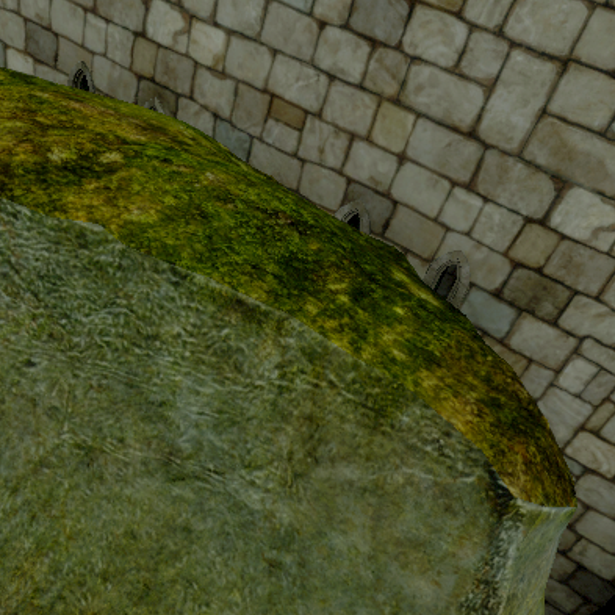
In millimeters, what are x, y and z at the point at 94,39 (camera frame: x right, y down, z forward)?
(-2066, -2627, 4890)

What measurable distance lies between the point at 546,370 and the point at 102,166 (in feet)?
12.0

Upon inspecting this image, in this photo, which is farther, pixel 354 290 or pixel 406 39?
pixel 406 39

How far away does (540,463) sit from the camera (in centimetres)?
151

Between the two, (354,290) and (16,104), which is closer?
(354,290)

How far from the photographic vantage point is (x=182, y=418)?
1.81 metres

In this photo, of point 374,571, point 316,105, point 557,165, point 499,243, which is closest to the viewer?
point 374,571

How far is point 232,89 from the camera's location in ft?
14.4

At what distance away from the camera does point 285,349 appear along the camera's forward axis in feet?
5.58

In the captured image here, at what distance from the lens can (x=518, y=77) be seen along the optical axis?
3256mm

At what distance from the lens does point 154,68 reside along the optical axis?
4694mm

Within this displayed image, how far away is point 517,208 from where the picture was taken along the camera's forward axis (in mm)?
3647

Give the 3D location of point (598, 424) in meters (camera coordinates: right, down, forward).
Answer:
(2.44, 0.97, 4.09)

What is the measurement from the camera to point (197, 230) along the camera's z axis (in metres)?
1.91

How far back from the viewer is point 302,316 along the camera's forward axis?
1.72m

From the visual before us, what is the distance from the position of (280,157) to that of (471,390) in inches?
131

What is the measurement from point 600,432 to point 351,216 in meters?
2.79

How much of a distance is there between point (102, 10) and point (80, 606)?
16.0 ft

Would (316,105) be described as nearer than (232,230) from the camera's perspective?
No

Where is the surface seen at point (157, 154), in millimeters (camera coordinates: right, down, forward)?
(-662, -689, 2240)

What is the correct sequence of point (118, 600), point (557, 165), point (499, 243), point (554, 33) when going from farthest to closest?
point (499, 243) → point (557, 165) → point (554, 33) → point (118, 600)

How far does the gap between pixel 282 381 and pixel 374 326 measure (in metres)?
0.38

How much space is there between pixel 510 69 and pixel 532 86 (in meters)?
0.19
